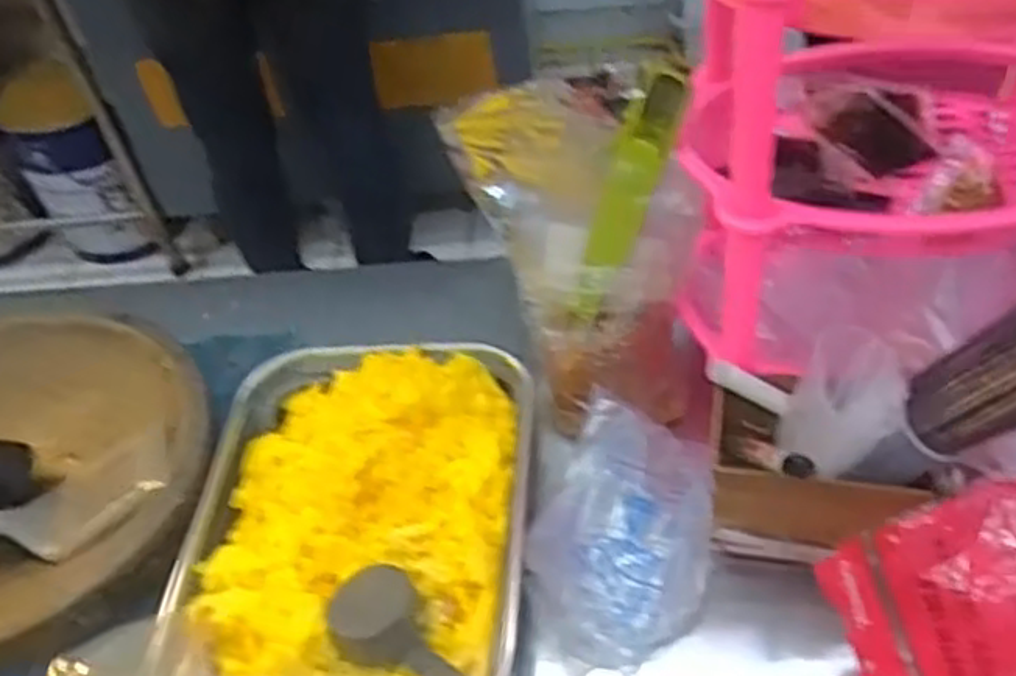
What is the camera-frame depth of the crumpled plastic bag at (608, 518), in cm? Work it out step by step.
Opposite edges: (620, 402), (620, 671)
Actual size parallel to the image plane: about 17.6 cm
Size in pixels = 671 - 402 = 269 px
Focal length: about 980 px
Distance from the camera = focal length * actual size / size in pixels = 980 * 17.6 / 269 = 64.1 cm
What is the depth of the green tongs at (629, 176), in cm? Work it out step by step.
Opposite edges: (672, 65), (576, 316)
Actual size parallel to the image plane: about 17.5 cm
Size in pixels = sqrt((672 - 576)^2 + (316 - 65)^2) = 269 px
Distance from the camera = focal length * actual size / size in pixels = 980 * 17.5 / 269 = 63.8 cm
